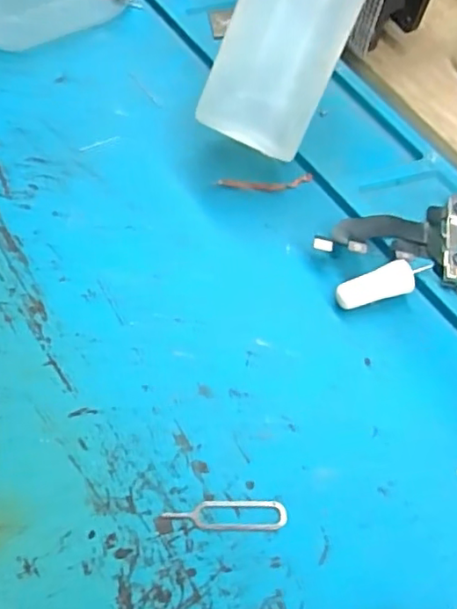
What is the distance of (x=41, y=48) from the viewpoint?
0.231 meters

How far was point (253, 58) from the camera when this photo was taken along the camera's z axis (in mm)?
186

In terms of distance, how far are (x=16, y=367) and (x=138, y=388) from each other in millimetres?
37

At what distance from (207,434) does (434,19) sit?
7.77 inches

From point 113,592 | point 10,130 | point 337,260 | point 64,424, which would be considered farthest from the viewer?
point 10,130

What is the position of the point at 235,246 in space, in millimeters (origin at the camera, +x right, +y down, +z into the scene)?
(2, -19, 195)

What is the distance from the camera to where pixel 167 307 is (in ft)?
0.602

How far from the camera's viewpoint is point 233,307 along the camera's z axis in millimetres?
185

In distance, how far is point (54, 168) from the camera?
0.677 feet

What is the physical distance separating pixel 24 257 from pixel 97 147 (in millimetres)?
49

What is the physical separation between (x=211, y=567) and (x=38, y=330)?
0.086 m

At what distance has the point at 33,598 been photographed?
14.3 cm

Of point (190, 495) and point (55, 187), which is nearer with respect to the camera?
point (190, 495)

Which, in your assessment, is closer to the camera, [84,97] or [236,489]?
[236,489]

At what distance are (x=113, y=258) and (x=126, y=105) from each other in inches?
2.53

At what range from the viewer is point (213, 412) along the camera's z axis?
168 mm

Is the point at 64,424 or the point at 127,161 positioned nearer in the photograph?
the point at 64,424

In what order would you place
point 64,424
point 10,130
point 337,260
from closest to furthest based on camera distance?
point 64,424 → point 337,260 → point 10,130

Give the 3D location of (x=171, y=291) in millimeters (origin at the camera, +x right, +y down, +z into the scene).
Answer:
(-18, -4, 186)

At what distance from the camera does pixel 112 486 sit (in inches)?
6.18

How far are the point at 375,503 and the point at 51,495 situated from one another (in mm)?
89

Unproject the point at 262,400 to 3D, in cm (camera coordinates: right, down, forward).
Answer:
(1.0, 2.8, 17.1)

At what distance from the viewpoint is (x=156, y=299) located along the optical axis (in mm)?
185
